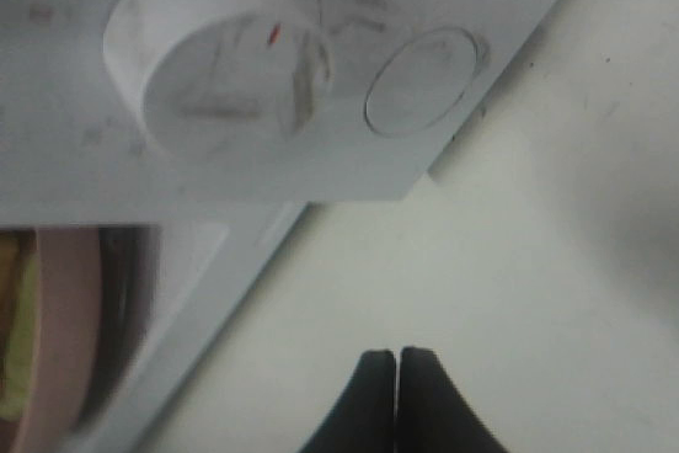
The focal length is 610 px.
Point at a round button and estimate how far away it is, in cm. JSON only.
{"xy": [416, 88], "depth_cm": 16.3}
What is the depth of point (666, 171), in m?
0.17
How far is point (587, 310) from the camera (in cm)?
18.4
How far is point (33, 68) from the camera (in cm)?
10.3
